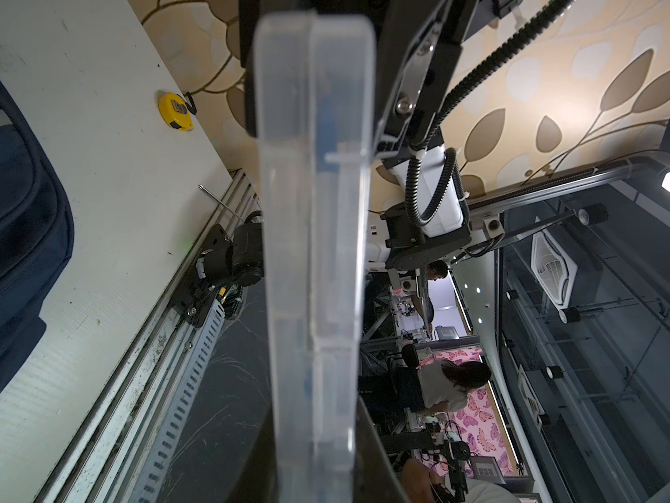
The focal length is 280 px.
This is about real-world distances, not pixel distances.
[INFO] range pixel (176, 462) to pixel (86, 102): 470 mm
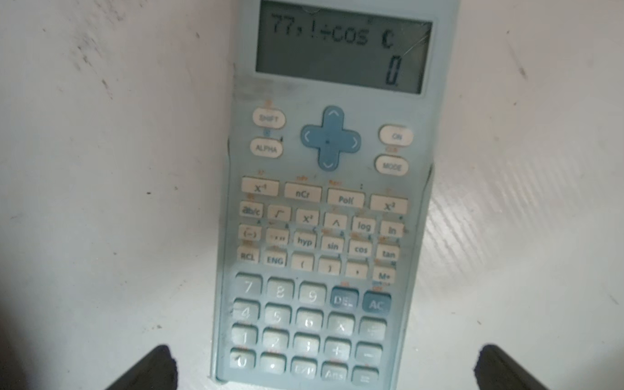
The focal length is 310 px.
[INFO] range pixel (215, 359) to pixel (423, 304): 93 mm
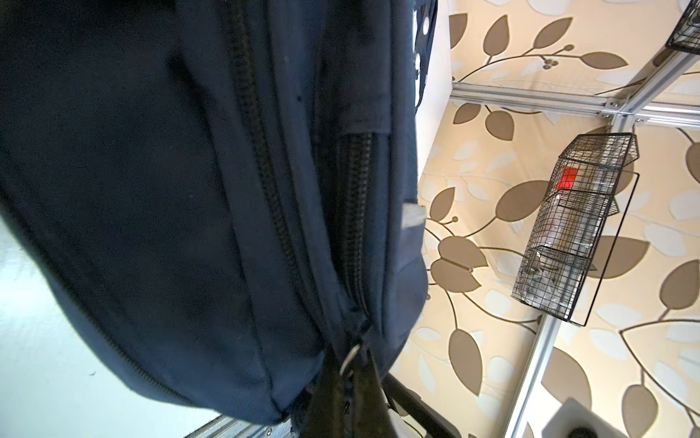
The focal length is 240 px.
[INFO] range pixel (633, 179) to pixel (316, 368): 829 mm
